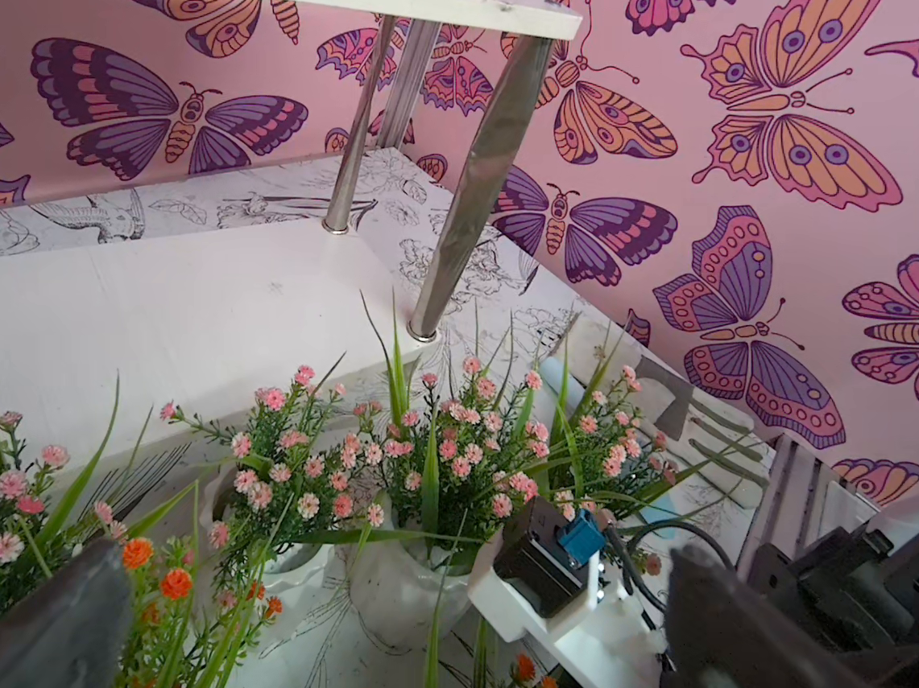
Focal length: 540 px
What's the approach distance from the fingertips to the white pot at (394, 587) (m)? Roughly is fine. 0.16 m.
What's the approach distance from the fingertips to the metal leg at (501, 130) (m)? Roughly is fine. 0.34 m.
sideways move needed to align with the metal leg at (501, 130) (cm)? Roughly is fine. 8 cm right.
